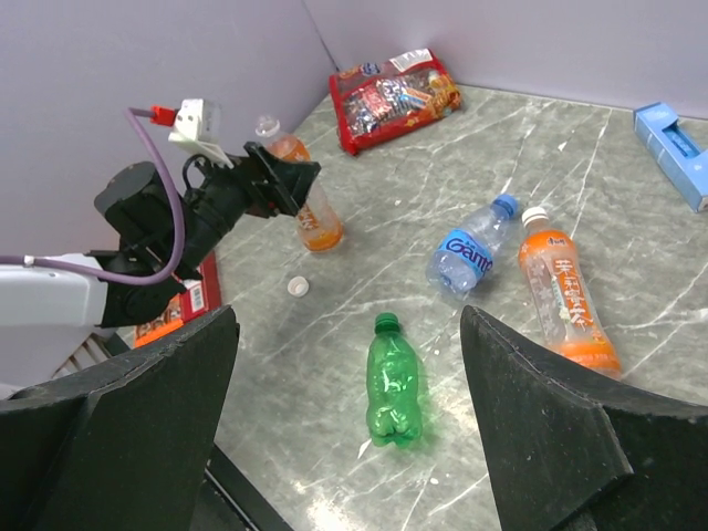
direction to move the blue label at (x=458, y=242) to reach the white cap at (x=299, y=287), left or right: left
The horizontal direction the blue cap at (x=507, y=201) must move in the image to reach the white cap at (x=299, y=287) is left.
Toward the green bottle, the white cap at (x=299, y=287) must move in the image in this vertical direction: down.
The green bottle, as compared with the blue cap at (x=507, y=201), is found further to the left in the image.
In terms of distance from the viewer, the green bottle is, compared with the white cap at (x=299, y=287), closer.
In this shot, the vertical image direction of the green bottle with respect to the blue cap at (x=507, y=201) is down.
